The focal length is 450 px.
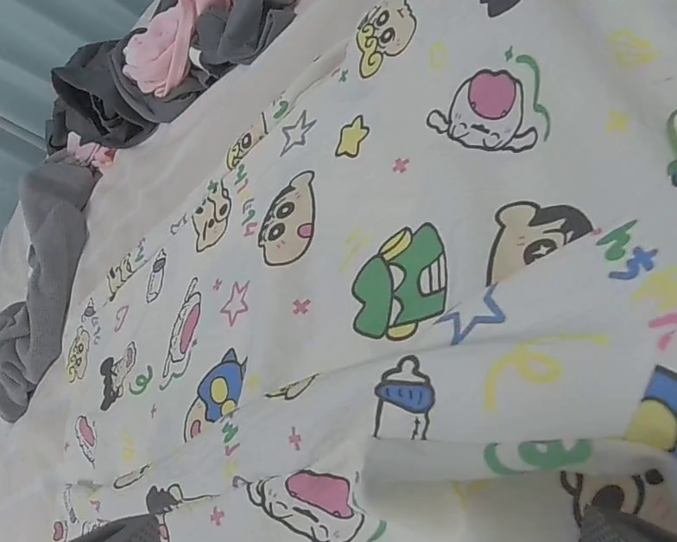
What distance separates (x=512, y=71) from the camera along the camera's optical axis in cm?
15.4

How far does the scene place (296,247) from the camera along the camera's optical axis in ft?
0.718

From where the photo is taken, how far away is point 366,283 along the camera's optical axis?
184 millimetres

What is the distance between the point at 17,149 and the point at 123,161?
1336 mm

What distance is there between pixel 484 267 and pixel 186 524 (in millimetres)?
174

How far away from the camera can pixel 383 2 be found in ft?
0.758

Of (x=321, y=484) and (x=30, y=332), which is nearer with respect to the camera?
(x=321, y=484)

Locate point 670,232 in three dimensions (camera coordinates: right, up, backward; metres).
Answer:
(0.085, 0.011, -0.098)

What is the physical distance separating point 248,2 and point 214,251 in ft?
0.740

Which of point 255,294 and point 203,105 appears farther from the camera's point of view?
point 203,105

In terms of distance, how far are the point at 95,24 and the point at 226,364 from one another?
1.489 metres

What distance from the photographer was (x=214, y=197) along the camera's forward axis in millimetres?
290

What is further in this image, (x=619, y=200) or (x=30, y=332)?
(x=30, y=332)

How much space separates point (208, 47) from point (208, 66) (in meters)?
0.018

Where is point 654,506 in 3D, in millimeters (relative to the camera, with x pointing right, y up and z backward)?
(72, -53, -80)

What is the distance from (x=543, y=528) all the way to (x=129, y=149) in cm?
55.2

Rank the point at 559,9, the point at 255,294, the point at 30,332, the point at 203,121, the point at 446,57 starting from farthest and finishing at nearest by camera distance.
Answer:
the point at 30,332 > the point at 203,121 > the point at 255,294 > the point at 446,57 > the point at 559,9

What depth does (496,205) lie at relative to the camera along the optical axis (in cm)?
15.1

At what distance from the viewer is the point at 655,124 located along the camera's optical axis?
10.9cm

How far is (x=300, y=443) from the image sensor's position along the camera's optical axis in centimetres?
15.4

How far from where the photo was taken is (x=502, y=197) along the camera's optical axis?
5.93 inches

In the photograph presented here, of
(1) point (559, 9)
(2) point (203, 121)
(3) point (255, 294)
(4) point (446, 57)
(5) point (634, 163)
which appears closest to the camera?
(5) point (634, 163)

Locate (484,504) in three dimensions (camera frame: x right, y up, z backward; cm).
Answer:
(3.8, -6.2, -10.6)
